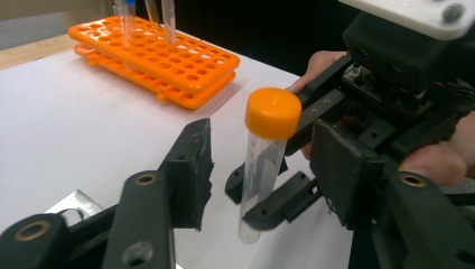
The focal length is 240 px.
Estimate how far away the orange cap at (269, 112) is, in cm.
9.1
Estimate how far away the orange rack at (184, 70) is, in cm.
35.9
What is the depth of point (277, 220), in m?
0.13
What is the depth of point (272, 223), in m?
0.13
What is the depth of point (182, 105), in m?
0.35
